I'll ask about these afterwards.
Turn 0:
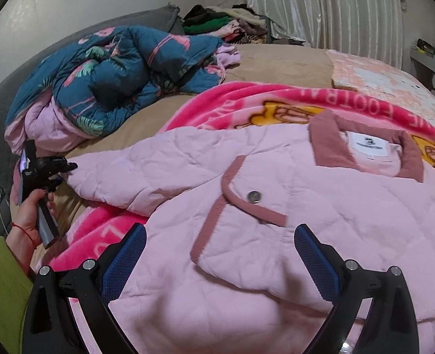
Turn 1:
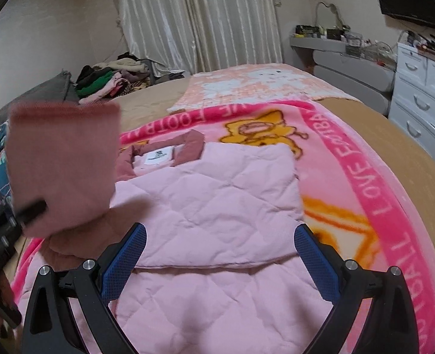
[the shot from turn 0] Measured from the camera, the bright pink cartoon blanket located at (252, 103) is 40.9 centimetres away.
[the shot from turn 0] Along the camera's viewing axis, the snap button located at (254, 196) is 18.1 centimetres out.
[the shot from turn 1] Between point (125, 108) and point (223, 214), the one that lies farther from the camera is point (125, 108).
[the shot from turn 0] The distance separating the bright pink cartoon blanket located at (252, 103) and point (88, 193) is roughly 40.4 centimetres.
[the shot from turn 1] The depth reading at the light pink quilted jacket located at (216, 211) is 22.4 centimetres.
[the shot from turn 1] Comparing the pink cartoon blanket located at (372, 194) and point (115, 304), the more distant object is the pink cartoon blanket located at (372, 194).
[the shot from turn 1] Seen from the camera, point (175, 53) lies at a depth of 207.9 centimetres.
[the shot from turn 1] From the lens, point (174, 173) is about 29.6 centimetres away.
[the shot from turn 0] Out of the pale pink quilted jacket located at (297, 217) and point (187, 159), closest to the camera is the pale pink quilted jacket located at (297, 217).
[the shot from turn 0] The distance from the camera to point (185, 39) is 54.9 centimetres.
